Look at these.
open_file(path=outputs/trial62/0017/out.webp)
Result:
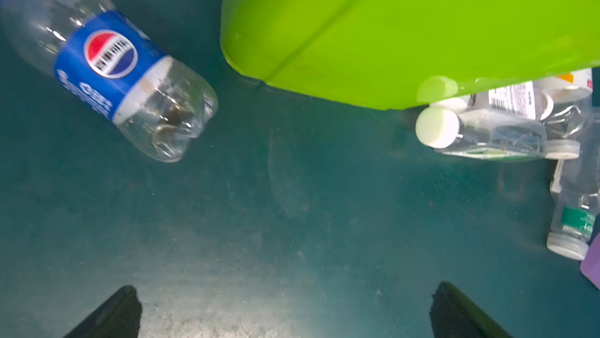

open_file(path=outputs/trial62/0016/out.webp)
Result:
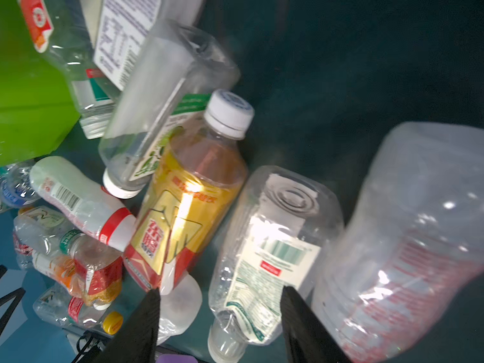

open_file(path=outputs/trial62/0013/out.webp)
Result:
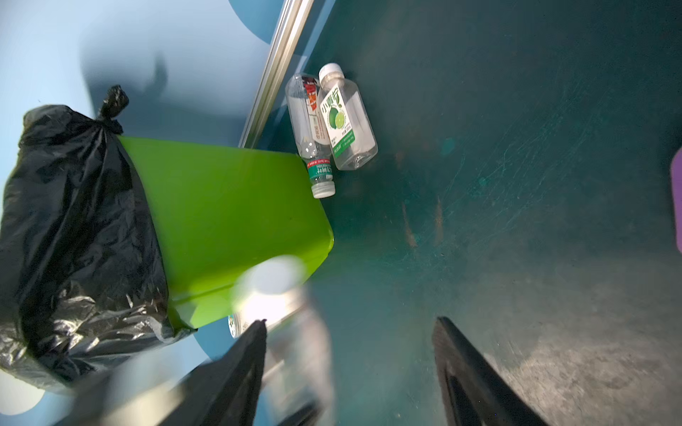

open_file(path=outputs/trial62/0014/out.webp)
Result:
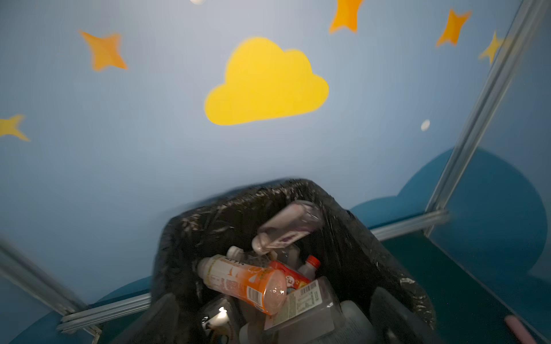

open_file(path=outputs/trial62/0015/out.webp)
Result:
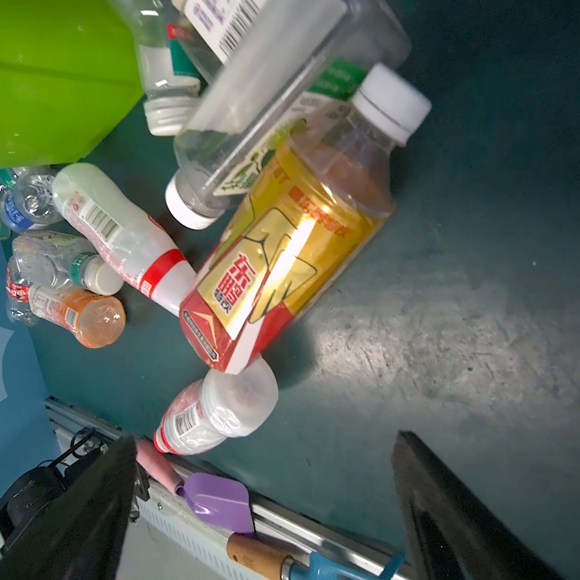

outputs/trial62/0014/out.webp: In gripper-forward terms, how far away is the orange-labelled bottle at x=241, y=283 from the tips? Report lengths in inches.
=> Approximately 5.5 inches.
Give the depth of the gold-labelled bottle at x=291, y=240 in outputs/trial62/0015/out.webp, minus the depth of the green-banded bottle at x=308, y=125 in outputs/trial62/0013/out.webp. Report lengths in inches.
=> -10.1 inches.
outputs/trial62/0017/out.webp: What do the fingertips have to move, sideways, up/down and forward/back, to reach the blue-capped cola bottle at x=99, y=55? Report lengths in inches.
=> Left by 4.1 inches, up by 1.9 inches and forward by 4.2 inches.
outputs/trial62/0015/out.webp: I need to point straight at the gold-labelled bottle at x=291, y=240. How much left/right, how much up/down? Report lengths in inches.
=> Right by 0.7 inches and up by 1.1 inches.
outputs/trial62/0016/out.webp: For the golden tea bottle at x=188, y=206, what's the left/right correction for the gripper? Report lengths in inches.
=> Left by 0.7 inches.
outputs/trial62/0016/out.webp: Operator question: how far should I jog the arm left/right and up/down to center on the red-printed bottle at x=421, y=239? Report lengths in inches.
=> Right by 3.3 inches and up by 1.0 inches.
